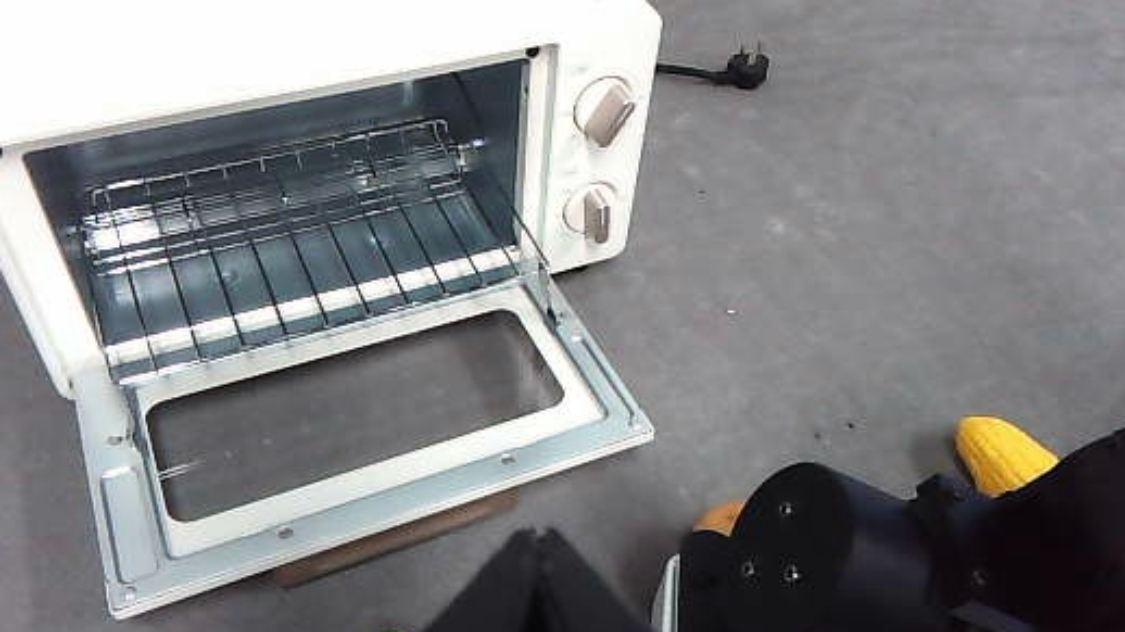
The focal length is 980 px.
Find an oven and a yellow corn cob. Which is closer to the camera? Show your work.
Oven: at (281, 211), depth ≈ 65.7 cm
Yellow corn cob: at (1004, 459), depth ≈ 56.6 cm
Depths: 56.6 < 65.7
Answer: yellow corn cob
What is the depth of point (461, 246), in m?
0.65
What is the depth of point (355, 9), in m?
0.52
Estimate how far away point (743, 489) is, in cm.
58.3
